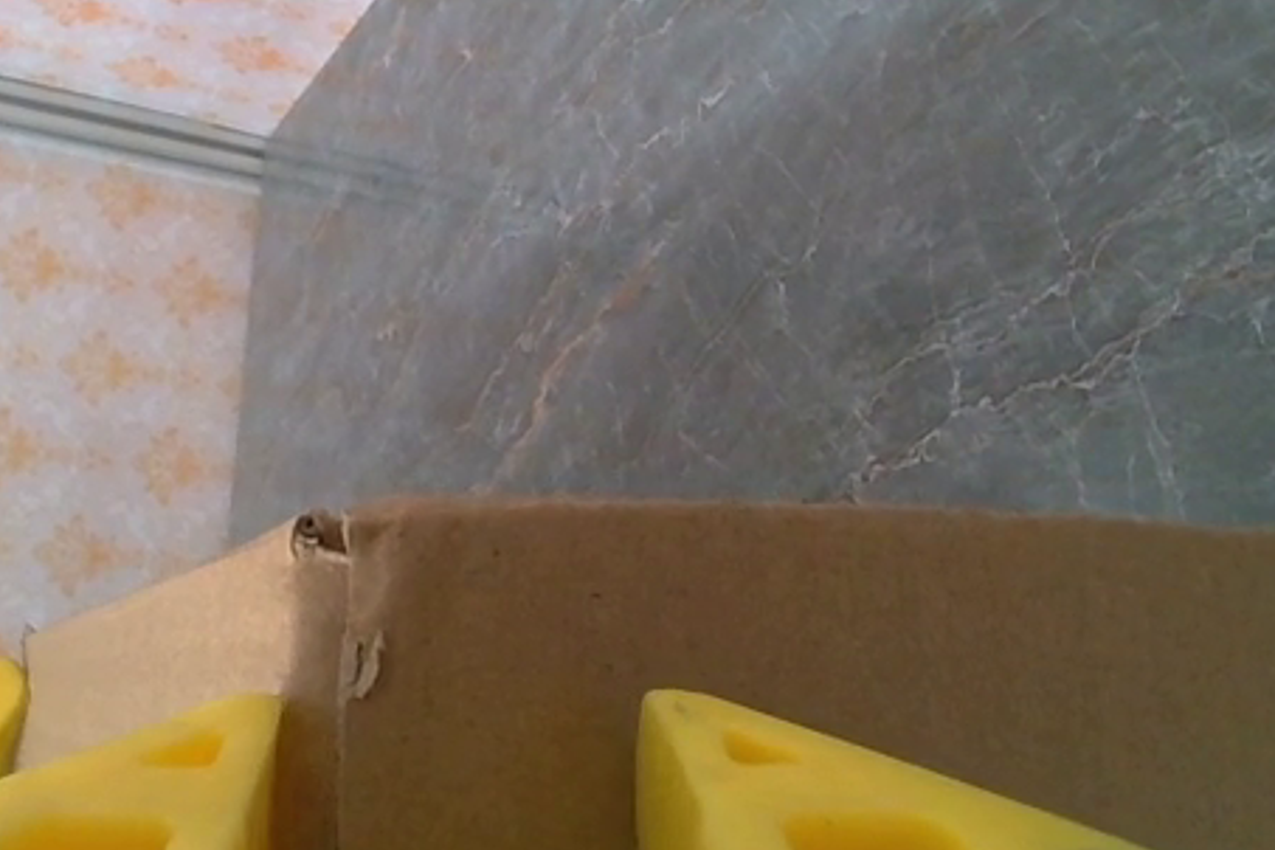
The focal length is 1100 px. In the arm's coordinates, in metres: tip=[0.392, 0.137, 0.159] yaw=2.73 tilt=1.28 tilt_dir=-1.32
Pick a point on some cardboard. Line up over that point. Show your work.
Cardboard: pixel (1149, 679)
Going straight down, the gripper lands at: (480, 745)
Offset right in the image ≈ 0.008 m
Offset up in the image ≈ 0.007 m
Image right, in the arm's axes = (cos(yaw), sin(yaw)) = (cos(2.73), sin(2.73)) = (-0.916, 0.400)
Image up, in the arm's axes = (-sin(yaw), cos(yaw)) = (-0.400, -0.916)
Move = offset right · image right + offset up · image up = 0.008 · (-0.916, 0.400) + 0.007 · (-0.400, -0.916) = (-0.010, -0.003) m
Goal = tip + move = (0.392, 0.137) + (-0.010, -0.003) = (0.382, 0.134) m
Distance to move = √((-0.010)² + (-0.003)²) = 0.010 m
Lined up before moving (within 0.02 m)? 0.010 < 0.02, so yes
